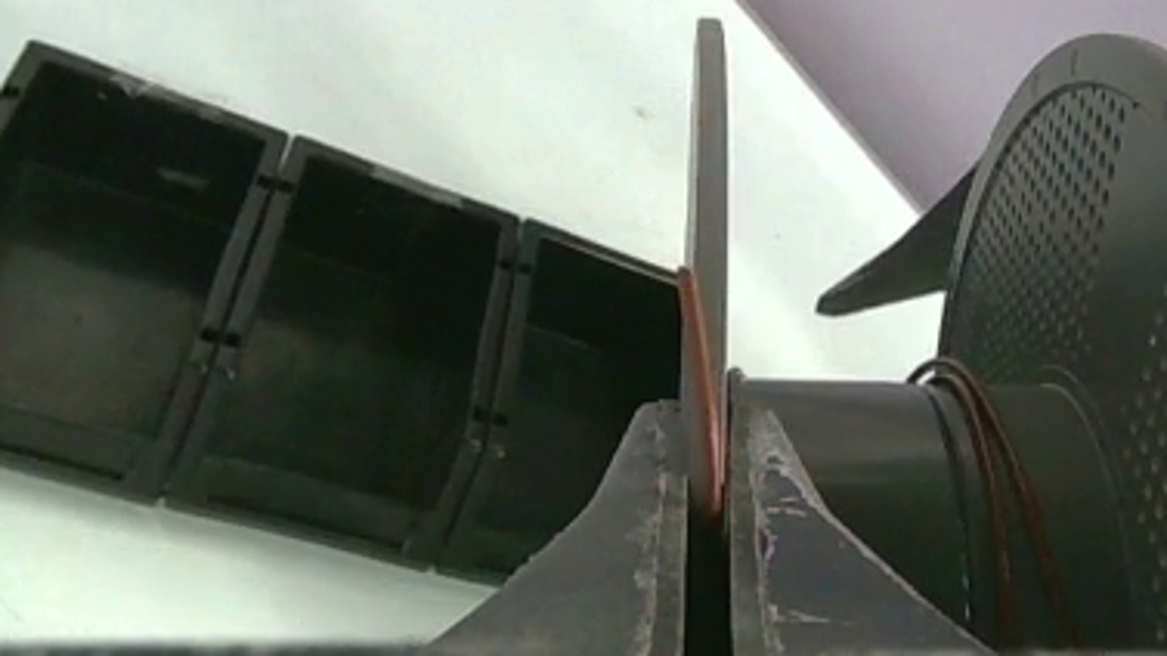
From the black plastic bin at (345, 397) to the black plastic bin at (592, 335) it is 147 mm.
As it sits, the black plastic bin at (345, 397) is 77 mm tall.
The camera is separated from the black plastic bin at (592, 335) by 699 mm.
